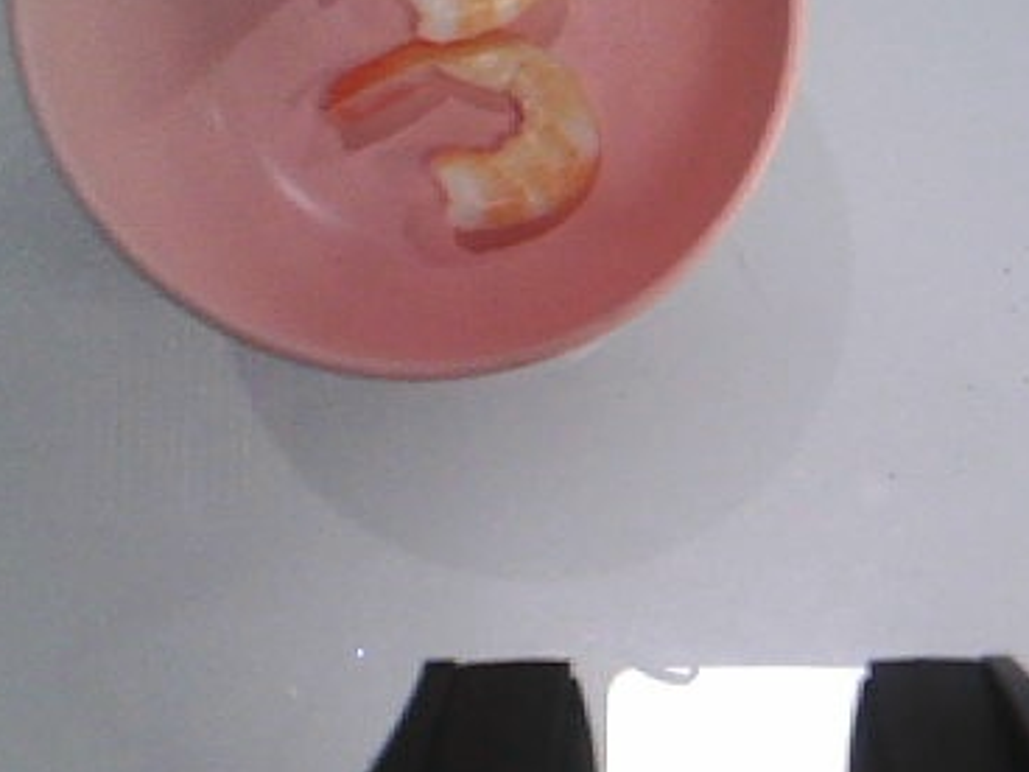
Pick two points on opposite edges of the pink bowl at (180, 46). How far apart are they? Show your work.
Real span ≈ 13.1 cm
Edges: (23, 65), (792, 65)
Apparent span = 792 − 23 = 769 px
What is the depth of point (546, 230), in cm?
28.9
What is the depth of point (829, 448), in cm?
31.4
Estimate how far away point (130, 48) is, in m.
0.258
